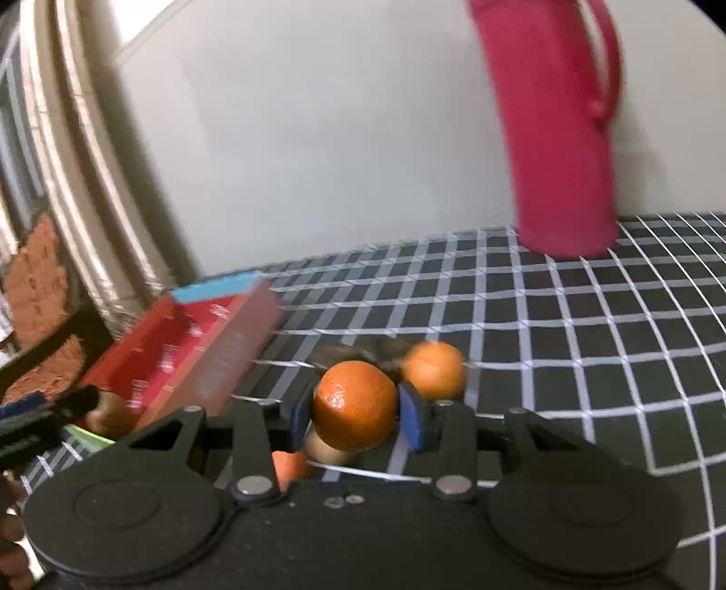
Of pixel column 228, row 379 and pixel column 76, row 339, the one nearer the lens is pixel column 228, row 379.
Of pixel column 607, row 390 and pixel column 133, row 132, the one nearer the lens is pixel column 607, row 390.
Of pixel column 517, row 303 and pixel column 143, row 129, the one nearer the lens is pixel column 517, row 303.
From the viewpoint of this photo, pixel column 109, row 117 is 52 cm away.
